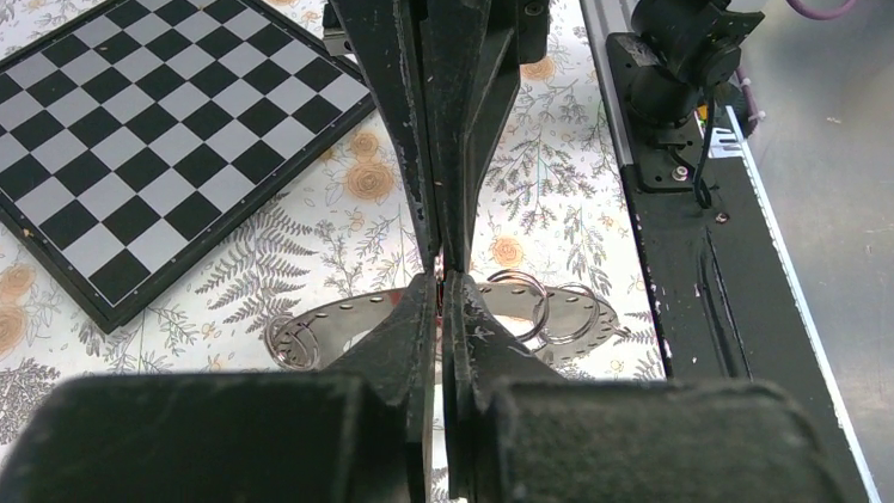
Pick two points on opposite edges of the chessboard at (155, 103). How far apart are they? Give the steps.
Physical span ≈ 31.7 cm
Opposite edges: (11, 229), (268, 6)
Apparent span = sqrt((268 - 11)^2 + (229 - 6)^2) = 340 px
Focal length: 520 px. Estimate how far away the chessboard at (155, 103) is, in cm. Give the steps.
Distance = focal length * physical span / apparent span = 520 * 31.7 / 340 = 48.5 cm
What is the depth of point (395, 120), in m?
0.134
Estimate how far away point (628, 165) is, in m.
0.490
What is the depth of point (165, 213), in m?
0.429
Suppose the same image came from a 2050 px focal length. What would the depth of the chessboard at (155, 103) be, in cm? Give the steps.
Distance = focal length * physical span / apparent span = 2050 * 31.7 / 340 = 191.1 cm
